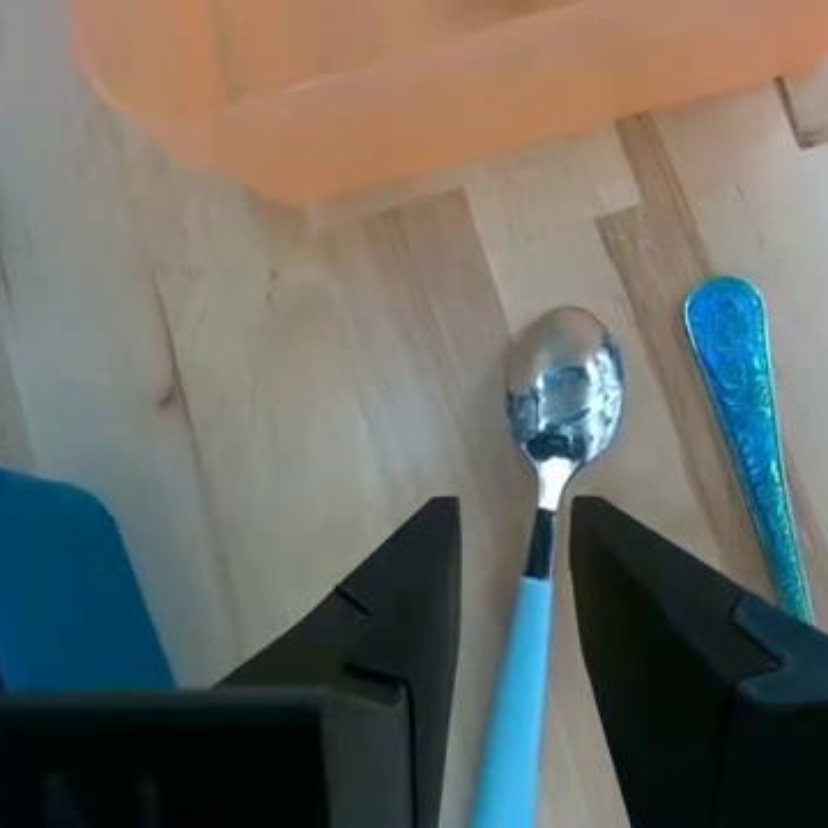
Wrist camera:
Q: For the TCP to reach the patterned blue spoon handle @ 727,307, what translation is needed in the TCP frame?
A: 57 millimetres right / 13 millimetres up / 92 millimetres forward.
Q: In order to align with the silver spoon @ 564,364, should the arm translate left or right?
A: Right.
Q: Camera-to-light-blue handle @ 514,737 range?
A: 183 millimetres.
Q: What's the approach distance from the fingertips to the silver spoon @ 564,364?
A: 88 millimetres.
